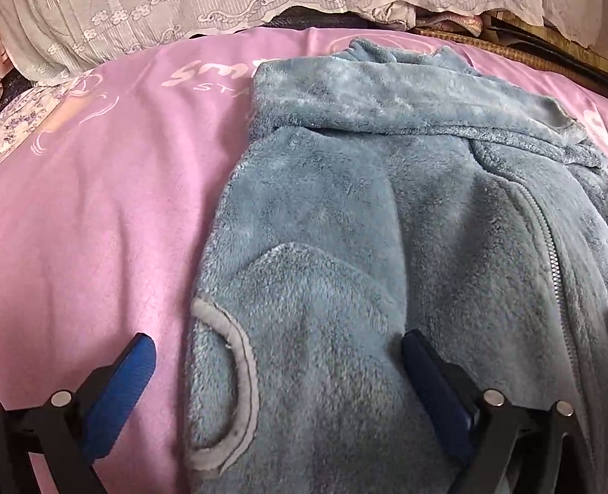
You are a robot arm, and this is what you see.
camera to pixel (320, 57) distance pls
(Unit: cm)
25.0 centimetres
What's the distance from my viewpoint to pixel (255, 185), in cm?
15.2 centimetres
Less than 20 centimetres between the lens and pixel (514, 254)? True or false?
true
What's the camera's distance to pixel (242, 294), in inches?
4.4 inches
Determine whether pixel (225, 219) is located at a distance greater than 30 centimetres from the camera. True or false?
false
